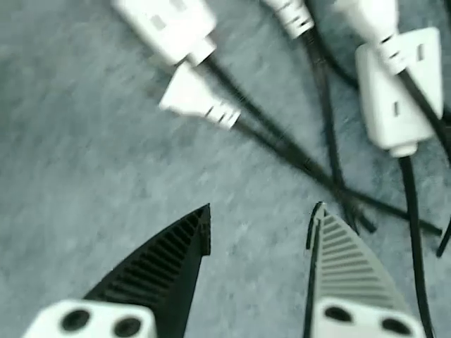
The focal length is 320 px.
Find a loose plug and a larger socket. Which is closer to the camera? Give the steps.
Loose plug: pixel (196, 100), depth ≈ 16.4 cm
Larger socket: pixel (394, 91), depth ≈ 13.7 cm
Depths: 13.7 < 16.4
Answer: larger socket
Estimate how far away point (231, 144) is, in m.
0.175
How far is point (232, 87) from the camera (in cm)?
16.5
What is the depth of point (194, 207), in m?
0.190
